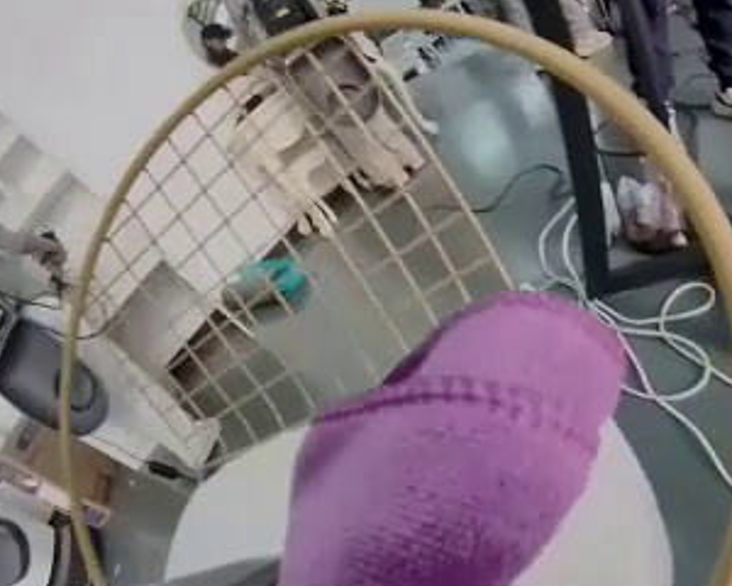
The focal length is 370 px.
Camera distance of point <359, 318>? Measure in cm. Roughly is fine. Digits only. 128
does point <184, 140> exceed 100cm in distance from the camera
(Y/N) Y
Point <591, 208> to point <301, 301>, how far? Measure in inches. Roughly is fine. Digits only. 50
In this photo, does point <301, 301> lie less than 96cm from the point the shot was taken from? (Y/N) N
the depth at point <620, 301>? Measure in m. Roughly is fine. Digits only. 0.71
